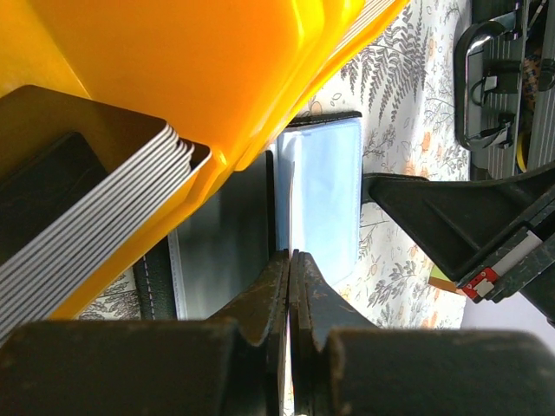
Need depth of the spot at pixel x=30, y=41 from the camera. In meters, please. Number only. 0.097
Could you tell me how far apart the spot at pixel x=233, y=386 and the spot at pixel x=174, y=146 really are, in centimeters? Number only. 4.9
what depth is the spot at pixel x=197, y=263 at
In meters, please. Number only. 0.152
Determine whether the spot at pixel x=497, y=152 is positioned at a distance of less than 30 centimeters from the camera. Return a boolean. false
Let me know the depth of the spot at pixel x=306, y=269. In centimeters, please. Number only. 11.5
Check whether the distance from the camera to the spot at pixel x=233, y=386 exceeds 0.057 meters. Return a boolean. false
